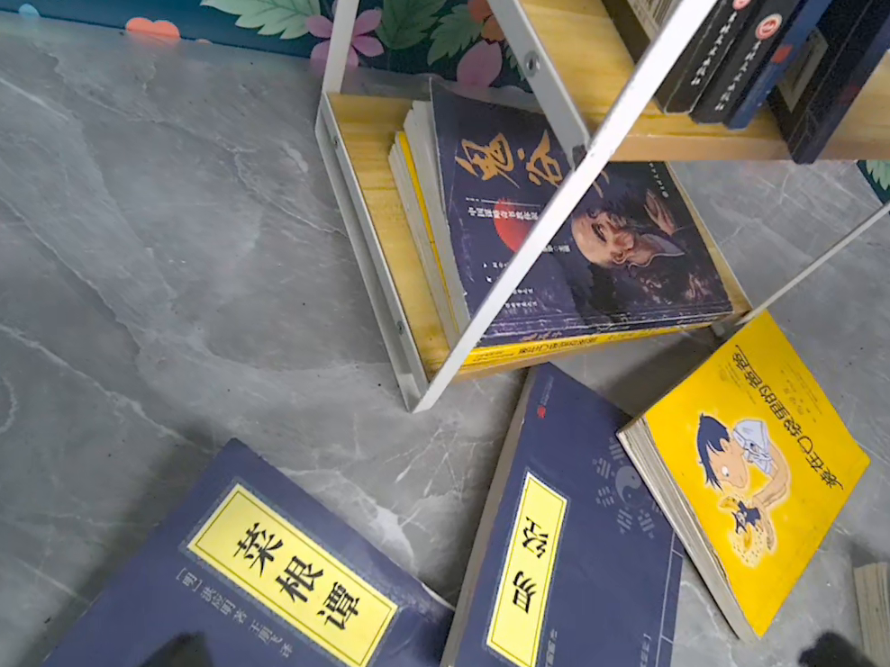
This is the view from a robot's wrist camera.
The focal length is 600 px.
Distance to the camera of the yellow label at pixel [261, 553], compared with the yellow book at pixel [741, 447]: closer.
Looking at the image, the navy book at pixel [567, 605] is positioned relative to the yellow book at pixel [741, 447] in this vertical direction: down.
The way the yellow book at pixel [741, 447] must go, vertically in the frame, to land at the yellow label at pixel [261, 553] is down.
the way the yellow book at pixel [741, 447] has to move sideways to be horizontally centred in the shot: left.
